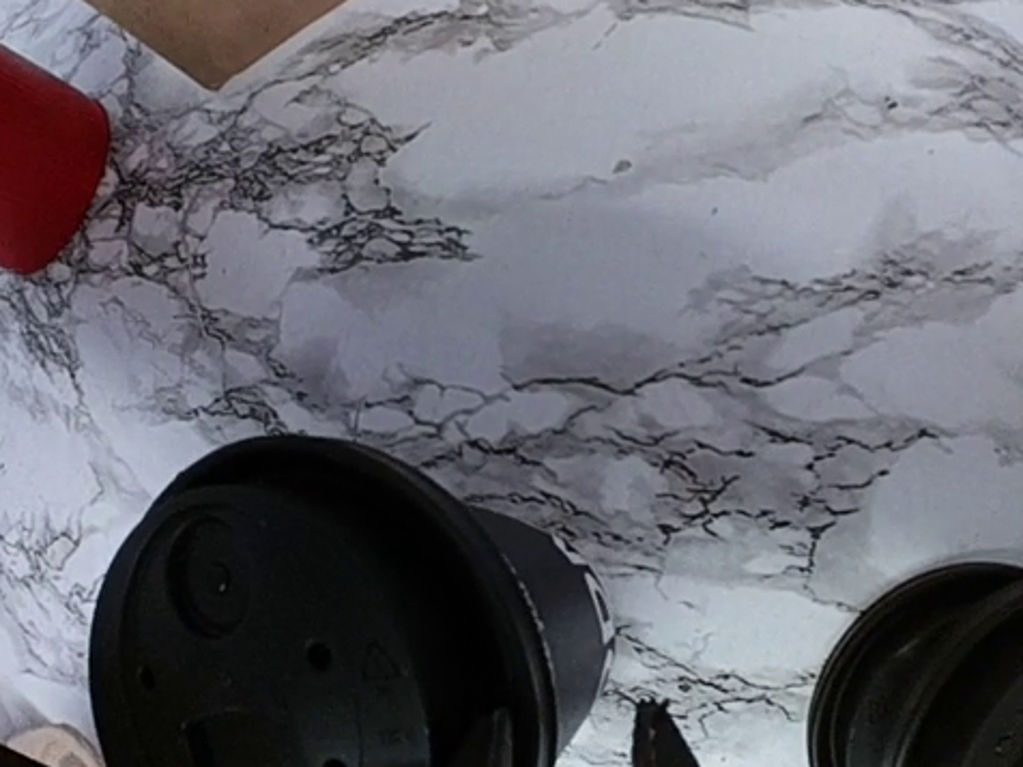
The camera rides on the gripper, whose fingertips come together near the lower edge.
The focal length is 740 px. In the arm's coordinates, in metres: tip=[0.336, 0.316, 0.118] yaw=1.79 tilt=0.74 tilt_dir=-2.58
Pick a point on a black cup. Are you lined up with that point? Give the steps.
Black cup: pixel (314, 621)
Going straight down, the gripper lands at: (570, 745)
Gap right in the picture: about -0.032 m
Gap up in the picture: about 0.016 m
Picture right, in the arm's axes = (cos(yaw), sin(yaw)) = (cos(1.79), sin(1.79)) = (-0.217, 0.976)
Picture up, in the arm's axes = (-sin(yaw), cos(yaw)) = (-0.976, -0.217)
Move = gap right * picture right + gap up * picture up = -0.032 * (-0.217, 0.976) + 0.016 * (-0.976, -0.217) = (-0.009, -0.035) m
Goal = tip + move = (0.336, 0.316) + (-0.009, -0.035) = (0.327, 0.281) m
Length of the move = sqrt((-0.009)^2 + (-0.035)^2) = 0.036 m
Lined up (within 0.02 m)? 0.036 >= 0.02, so no
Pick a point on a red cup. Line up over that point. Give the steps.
Red cup: pixel (1, 149)
Going straight down, the gripper lands at: (570, 745)
Gap right in the picture: about -0.283 m
Gap up in the picture: about 0.190 m
Picture right, in the arm's axes = (cos(yaw), sin(yaw)) = (cos(1.79), sin(1.79)) = (-0.217, 0.976)
Picture up, in the arm's axes = (-sin(yaw), cos(yaw)) = (-0.976, -0.217)
Move = gap right * picture right + gap up * picture up = -0.283 * (-0.217, 0.976) + 0.190 * (-0.976, -0.217) = (-0.124, -0.317) m
Goal = tip + move = (0.336, 0.316) + (-0.124, -0.317) = (0.212, -0.001) m
Length of the move = sqrt((-0.124)^2 + (-0.317)^2) = 0.340 m
Lined up before the move (within 0.02 m)? 0.340 >= 0.02, so no
